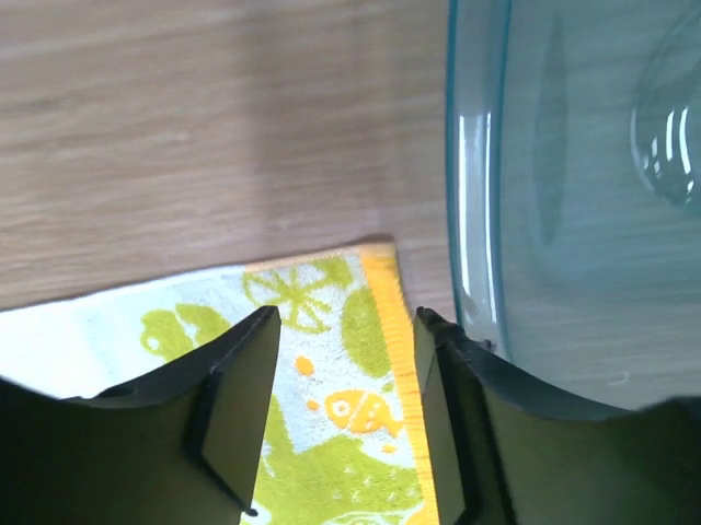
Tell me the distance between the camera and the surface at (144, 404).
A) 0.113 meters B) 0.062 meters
B)
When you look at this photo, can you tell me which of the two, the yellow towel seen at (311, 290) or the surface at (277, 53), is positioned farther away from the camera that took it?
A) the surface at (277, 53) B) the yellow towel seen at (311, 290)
B)
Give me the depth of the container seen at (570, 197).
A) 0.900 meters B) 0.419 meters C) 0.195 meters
C)
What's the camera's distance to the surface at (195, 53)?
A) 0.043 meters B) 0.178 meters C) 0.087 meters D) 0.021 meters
B)
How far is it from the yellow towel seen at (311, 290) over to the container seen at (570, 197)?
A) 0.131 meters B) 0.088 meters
A)
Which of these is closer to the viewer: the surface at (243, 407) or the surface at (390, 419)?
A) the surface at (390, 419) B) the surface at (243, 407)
B)
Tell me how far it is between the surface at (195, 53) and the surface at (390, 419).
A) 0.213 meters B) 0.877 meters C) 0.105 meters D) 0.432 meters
A)
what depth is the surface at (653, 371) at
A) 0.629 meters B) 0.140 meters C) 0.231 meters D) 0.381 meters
C)
